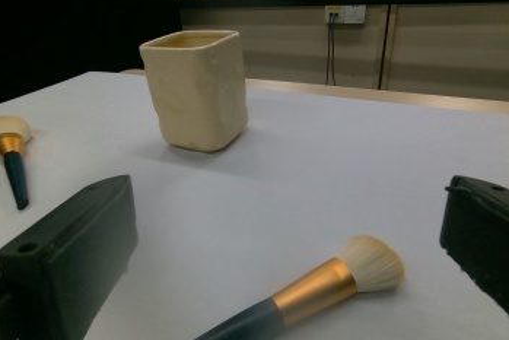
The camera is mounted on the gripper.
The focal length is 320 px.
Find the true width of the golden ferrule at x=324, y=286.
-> 0.8 in
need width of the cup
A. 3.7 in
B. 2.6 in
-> A
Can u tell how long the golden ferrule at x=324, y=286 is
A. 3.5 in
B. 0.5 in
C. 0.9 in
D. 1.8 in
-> D
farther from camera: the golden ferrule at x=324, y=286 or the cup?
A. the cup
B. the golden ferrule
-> A
